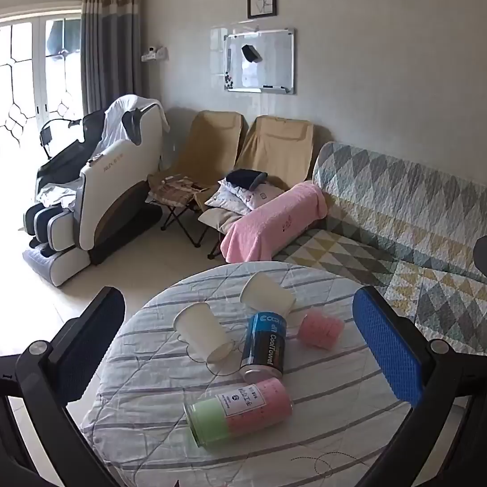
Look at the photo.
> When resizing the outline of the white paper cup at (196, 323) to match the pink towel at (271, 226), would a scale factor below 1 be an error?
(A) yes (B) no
(A)
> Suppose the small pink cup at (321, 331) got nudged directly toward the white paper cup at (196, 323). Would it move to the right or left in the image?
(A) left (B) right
(A)
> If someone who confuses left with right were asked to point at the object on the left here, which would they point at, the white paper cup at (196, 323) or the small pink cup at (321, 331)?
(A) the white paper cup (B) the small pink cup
(B)
